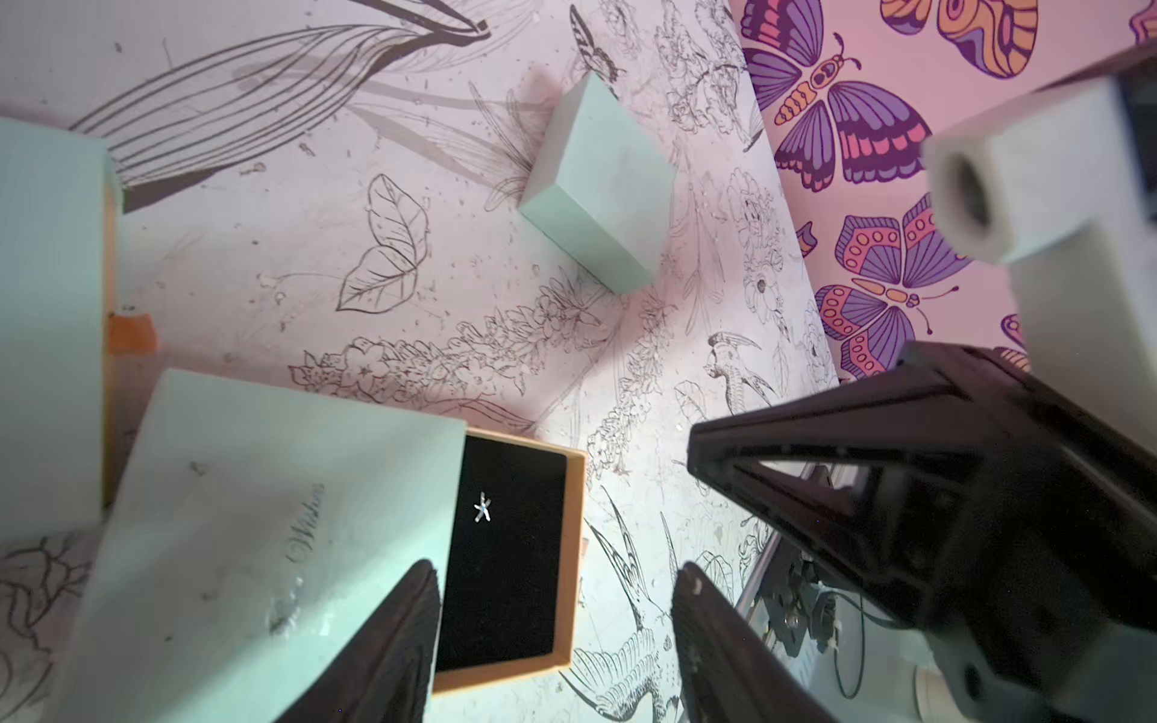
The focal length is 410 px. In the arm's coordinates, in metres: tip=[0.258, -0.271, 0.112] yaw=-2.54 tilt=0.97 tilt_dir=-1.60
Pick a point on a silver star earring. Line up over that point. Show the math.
Silver star earring: pixel (480, 507)
Spot straight below the gripper: (433, 545)
Offset right in the picture ≈ 0.026 m
Offset up in the picture ≈ 0.010 m
Picture right, in the arm's axes = (cos(yaw), sin(yaw)) = (cos(-2.54), sin(-2.54)) = (-0.824, -0.566)
Picture up, in the arm's axes = (-sin(yaw), cos(yaw)) = (0.566, -0.824)
Move = offset right * picture right + offset up * picture up = 0.026 * (-0.824, -0.566) + 0.010 * (0.566, -0.824) = (-0.016, -0.023) m
Target = tip + move = (0.258, -0.271) + (-0.016, -0.023) = (0.242, -0.294) m
Distance to move = sqrt((-0.016)^2 + (-0.023)^2) = 0.028 m
Lined up before the move (within 0.02 m)? 0.028 >= 0.02, so no
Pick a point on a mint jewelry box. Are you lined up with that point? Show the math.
Mint jewelry box: pixel (251, 531)
Spot straight below the gripper: (433, 545)
Offset right in the picture ≈ -0.053 m
Offset up in the picture ≈ 0.009 m
Picture right, in the arm's axes = (cos(yaw), sin(yaw)) = (cos(-2.54), sin(-2.54)) = (-0.824, -0.566)
Picture up, in the arm's axes = (-sin(yaw), cos(yaw)) = (0.566, -0.824)
Move = offset right * picture right + offset up * picture up = -0.053 * (-0.824, -0.566) + 0.009 * (0.566, -0.824) = (0.049, 0.023) m
Target = tip + move = (0.258, -0.271) + (0.049, 0.023) = (0.307, -0.248) m
Distance to move = sqrt(0.049^2 + 0.023^2) = 0.054 m
Lined up (within 0.02 m)? 0.054 >= 0.02, so no
